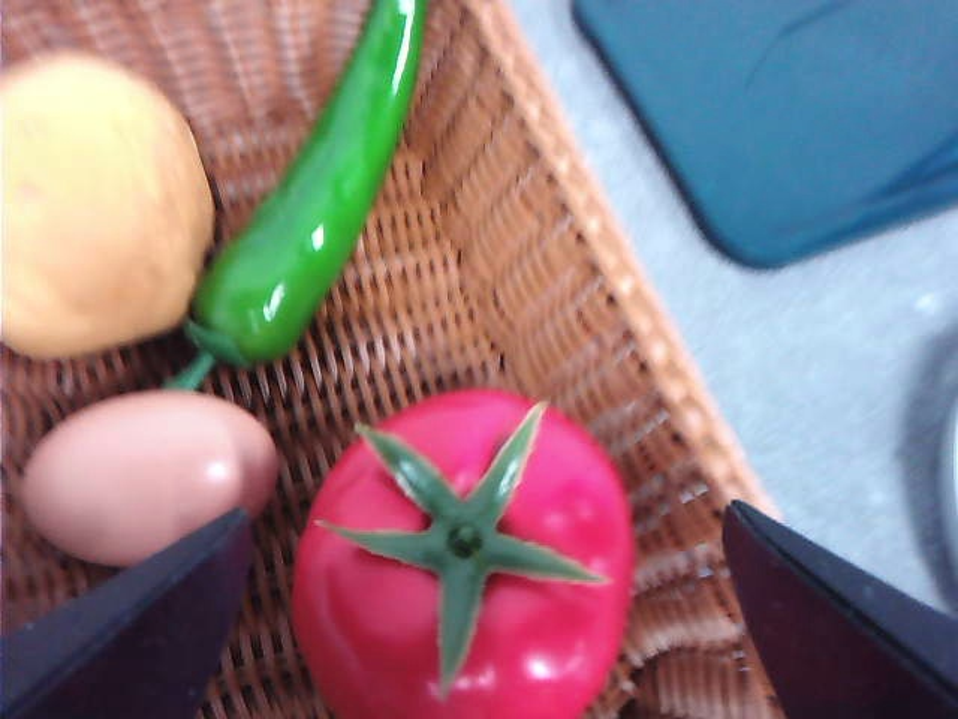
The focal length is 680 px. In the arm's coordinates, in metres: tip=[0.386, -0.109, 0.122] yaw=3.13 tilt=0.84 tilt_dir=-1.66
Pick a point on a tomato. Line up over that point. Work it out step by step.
Tomato: at (466, 563)
Spot straight below the gripper: (488, 542)
Gap right in the picture ~ -0.004 m
Gap up in the picture ~ -0.004 m
Picture right, in the arm's axes = (cos(yaw), sin(yaw)) = (cos(3.13), sin(3.13)) = (-1.000, 0.012)
Picture up, in the arm's axes = (-sin(yaw), cos(yaw)) = (-0.012, -1.000)
Move = gap right * picture right + gap up * picture up = -0.004 * (-1.000, 0.012) + (-0.004) * (-0.012, -1.000) = (0.004, 0.004) m
New position = tip + move = (0.386, -0.109) + (0.004, 0.004) = (0.390, -0.105) m
Length of the move = sqrt(0.004**2 + 0.004**2) = 0.006 m
Lined up before moving (within 0.02 m)? 0.006 < 0.02, so yes
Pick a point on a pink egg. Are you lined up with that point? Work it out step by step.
Pink egg: at (142, 471)
Spot straight below the gripper: (488, 542)
Gap right in the picture ~ -0.081 m
Gap up in the picture ~ 0.023 m
Picture right, in the arm's axes = (cos(yaw), sin(yaw)) = (cos(3.13), sin(3.13)) = (-1.000, 0.012)
Picture up, in the arm's axes = (-sin(yaw), cos(yaw)) = (-0.012, -1.000)
Move = gap right * picture right + gap up * picture up = -0.081 * (-1.000, 0.012) + 0.023 * (-0.012, -1.000) = (0.081, -0.024) m
New position = tip + move = (0.386, -0.109) + (0.081, -0.024) = (0.467, -0.133) m
Length of the move = sqrt(0.081**2 + (-0.024)**2) = 0.084 m
Lined up (within 0.02 m)? 0.084 >= 0.02, so no
